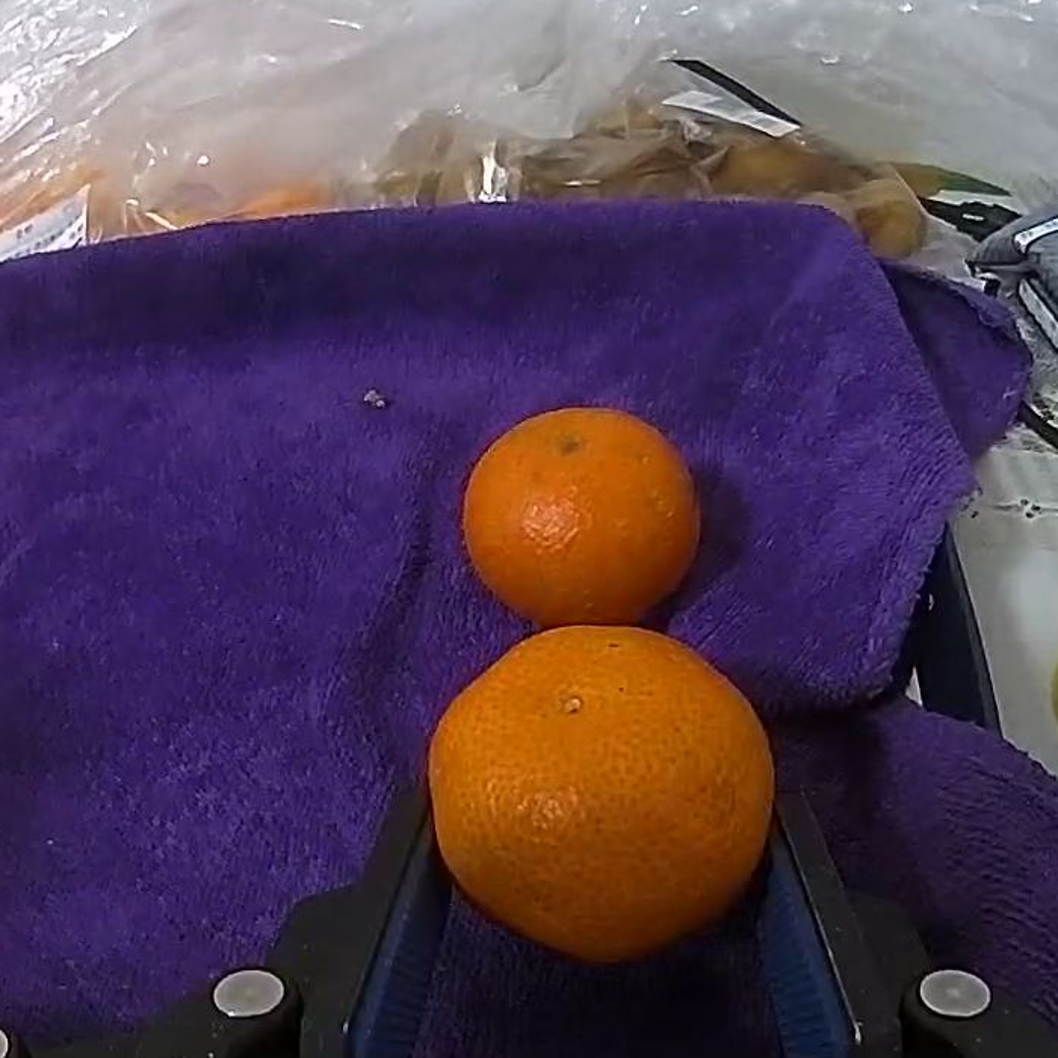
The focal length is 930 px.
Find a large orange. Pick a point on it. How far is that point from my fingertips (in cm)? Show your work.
Where the fingertips would meet: pixel (607, 838), depth: about 12.9 cm
Large orange: pixel (602, 776), depth: about 9.6 cm
Forward = object depth - fingertip depth = 9.6 - 12.9 = -3.3 cm
Right of the fingertips: about -0.1 cm
Down from the fingertips: about -1.6 cm
Distance = sqrt(forward^2 + right^2 + down^2) = sqrt((-3.3)^2 + (-0.1)^2 + (-1.6)^2) = 3.7 cm
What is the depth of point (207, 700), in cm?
15.7
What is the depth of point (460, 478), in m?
0.191
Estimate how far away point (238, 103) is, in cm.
23.3
